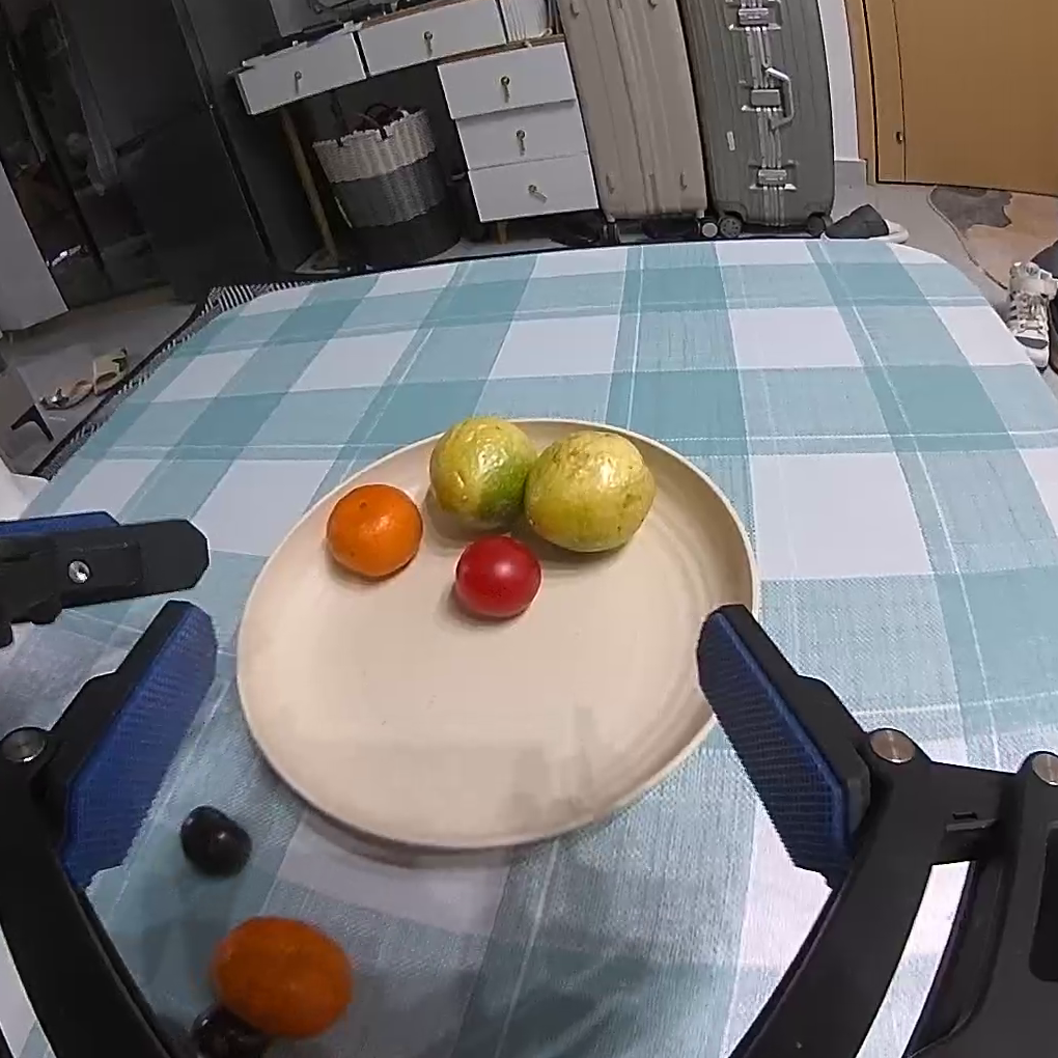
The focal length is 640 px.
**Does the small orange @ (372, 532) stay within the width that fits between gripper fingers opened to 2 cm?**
no

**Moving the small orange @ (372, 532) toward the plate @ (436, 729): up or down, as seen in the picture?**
down

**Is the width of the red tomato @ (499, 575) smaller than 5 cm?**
yes

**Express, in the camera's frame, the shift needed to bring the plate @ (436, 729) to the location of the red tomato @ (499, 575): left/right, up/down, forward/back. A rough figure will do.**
2 cm to the right; 5 cm up; 2 cm forward

